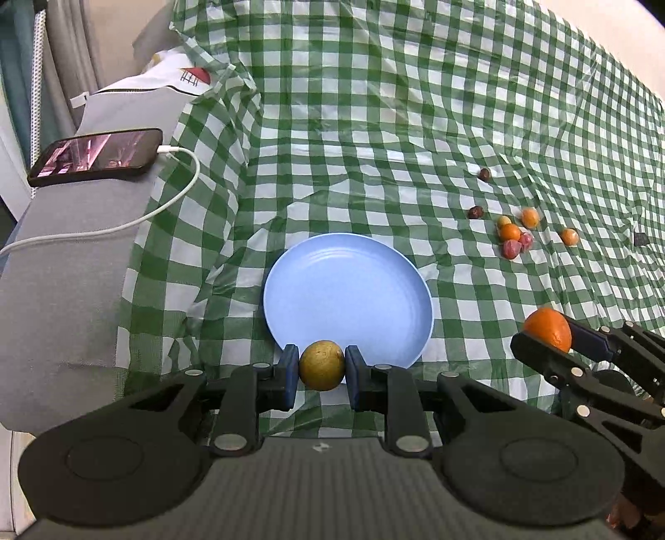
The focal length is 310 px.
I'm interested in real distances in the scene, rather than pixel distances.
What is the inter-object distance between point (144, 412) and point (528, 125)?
877 millimetres

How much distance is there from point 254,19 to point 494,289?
641mm

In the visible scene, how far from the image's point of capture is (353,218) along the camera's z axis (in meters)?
0.46

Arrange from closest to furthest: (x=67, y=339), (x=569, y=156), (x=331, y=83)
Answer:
(x=67, y=339) < (x=331, y=83) < (x=569, y=156)

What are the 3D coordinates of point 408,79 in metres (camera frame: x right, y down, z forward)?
(0.178, -0.410, 0.529)

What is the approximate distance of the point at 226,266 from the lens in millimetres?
371

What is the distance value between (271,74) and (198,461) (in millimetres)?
641

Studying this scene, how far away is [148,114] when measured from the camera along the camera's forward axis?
1.038 feet

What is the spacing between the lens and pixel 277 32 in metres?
0.46

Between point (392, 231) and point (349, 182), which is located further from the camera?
point (349, 182)

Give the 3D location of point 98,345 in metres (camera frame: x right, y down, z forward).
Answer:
(-0.158, 0.049, 0.172)

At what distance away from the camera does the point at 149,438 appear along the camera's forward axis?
5.4cm

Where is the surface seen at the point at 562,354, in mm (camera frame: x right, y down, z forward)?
(127, 42, 124)

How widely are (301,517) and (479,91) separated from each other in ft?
2.60

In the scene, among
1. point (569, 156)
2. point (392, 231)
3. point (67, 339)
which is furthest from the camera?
point (569, 156)

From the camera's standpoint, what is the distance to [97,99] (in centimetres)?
29.9

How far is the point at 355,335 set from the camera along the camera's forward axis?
34.6cm

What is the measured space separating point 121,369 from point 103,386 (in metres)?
0.02

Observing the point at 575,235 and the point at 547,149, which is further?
the point at 547,149

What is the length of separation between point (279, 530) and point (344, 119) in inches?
25.77

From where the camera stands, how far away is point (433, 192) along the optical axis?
1.678 ft

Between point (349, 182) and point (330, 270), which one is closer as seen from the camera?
point (330, 270)

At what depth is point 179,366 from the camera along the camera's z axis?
25.0cm
